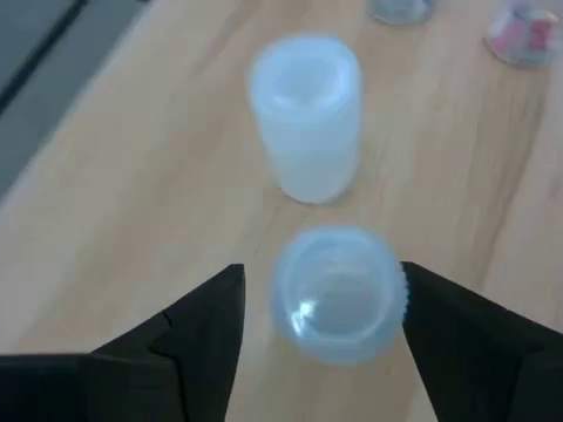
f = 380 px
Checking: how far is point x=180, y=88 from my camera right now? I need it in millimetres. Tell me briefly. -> 174 mm, roughly.
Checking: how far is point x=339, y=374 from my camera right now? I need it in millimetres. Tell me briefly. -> 128 mm, roughly.
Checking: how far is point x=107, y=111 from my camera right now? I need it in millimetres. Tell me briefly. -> 176 mm, roughly.
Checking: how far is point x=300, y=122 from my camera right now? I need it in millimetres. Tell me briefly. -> 106 mm, roughly.
